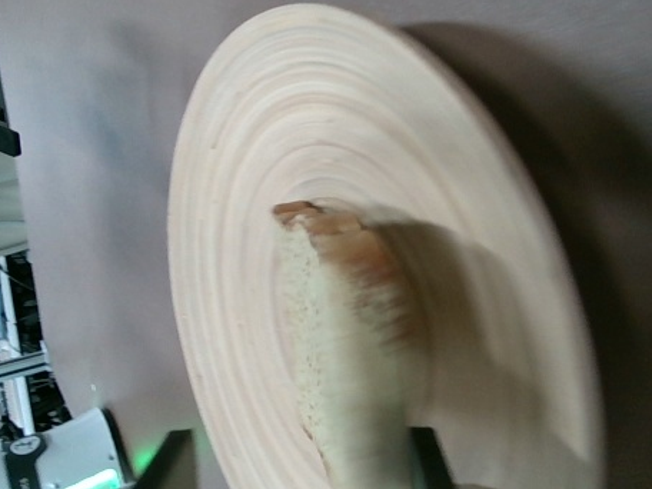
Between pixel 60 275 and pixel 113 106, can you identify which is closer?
pixel 113 106

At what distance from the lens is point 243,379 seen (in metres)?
0.351

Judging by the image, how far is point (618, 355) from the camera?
175 mm

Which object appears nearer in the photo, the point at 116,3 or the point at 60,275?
the point at 116,3

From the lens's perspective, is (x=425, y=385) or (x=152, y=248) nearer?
(x=425, y=385)

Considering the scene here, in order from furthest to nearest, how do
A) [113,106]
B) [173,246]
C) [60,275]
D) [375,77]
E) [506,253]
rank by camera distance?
[60,275], [113,106], [173,246], [375,77], [506,253]

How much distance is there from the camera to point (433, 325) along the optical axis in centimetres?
22.0

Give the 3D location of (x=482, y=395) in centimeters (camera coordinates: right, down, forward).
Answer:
(5.6, 5.4, 19.6)

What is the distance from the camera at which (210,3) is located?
36.5 centimetres

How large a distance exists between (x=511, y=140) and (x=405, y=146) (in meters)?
0.038

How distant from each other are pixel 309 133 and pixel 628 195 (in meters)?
0.141

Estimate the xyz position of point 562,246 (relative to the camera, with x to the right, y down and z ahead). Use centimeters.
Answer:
(8.0, 0.1, 18.5)

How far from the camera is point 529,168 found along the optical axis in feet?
0.626

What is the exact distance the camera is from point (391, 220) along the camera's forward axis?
0.760 feet

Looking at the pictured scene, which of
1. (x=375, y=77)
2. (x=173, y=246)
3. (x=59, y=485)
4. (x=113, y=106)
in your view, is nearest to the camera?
(x=375, y=77)

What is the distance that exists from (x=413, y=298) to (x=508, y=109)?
8.3cm

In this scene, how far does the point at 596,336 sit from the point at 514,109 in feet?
0.270

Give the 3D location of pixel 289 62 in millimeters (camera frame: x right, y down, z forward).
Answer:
(-16, -79, 242)

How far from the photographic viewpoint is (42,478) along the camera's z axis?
0.779 m

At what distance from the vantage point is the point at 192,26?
1.289 ft

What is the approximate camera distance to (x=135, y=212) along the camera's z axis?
57.3 cm

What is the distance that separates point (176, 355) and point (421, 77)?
1.419ft

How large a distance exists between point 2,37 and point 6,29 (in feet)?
0.272
